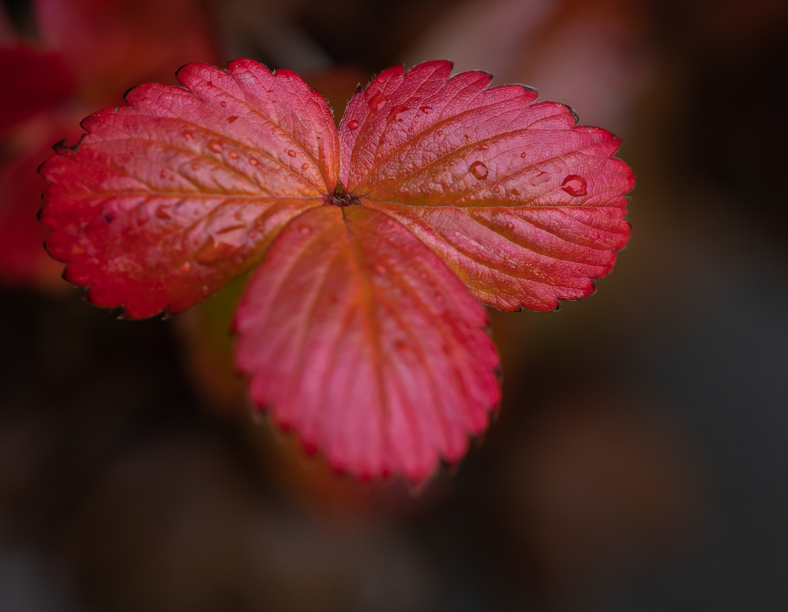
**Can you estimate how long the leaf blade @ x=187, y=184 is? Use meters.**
0.041m.

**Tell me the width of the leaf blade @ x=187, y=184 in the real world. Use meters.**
0.028m.

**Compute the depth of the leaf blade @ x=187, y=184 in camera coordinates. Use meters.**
0.097m.

